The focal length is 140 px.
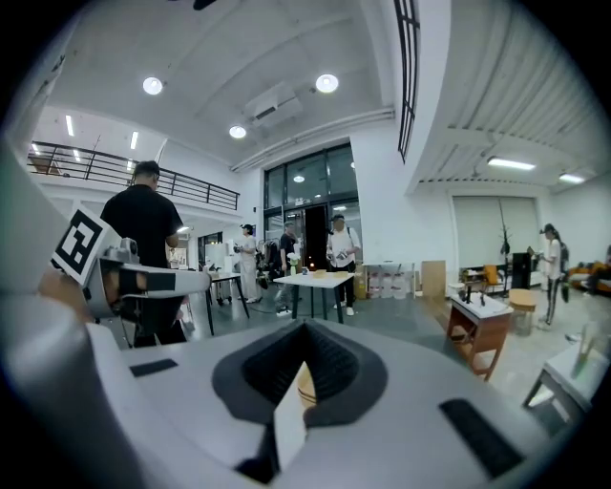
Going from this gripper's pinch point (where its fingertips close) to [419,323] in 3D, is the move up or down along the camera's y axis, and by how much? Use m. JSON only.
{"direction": "down", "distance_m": 0.978}

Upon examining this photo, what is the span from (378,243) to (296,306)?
8.671 feet

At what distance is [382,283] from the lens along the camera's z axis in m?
2.781

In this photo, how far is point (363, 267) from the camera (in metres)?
3.001

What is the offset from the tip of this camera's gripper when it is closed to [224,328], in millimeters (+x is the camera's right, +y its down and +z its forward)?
(-1151, 1079, 1598)

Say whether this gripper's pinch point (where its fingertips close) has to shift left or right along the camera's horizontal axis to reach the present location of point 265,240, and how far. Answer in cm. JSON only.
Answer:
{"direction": "left", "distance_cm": 145.3}

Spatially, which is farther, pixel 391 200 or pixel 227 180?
pixel 227 180

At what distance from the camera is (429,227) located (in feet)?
9.113

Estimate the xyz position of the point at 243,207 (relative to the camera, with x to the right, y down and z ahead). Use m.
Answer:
(-2.403, -1.515, 5.092)

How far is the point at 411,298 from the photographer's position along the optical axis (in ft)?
8.085

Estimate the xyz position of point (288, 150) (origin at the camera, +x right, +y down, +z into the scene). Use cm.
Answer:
(-63.3, -333.5, 435.9)

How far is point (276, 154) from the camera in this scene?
14.967 ft

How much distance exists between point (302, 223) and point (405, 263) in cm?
305.9

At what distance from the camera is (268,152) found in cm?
433.3

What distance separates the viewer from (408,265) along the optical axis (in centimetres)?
271.0

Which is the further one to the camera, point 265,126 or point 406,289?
point 265,126

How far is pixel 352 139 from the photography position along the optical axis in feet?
11.565

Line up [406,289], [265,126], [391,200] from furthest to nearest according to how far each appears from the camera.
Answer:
[265,126] > [391,200] > [406,289]

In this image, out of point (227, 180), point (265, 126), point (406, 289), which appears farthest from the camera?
point (227, 180)

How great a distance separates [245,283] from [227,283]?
1.196 feet

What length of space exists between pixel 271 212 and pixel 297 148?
2.358 meters

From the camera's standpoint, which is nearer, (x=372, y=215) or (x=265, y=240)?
(x=372, y=215)

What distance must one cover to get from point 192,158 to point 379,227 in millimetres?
6092

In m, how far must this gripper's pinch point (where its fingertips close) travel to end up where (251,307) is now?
2.850

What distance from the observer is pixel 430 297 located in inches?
100.77

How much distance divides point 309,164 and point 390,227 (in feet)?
10.843

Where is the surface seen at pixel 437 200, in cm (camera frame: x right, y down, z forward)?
(314.9, -114.9, 266.8)
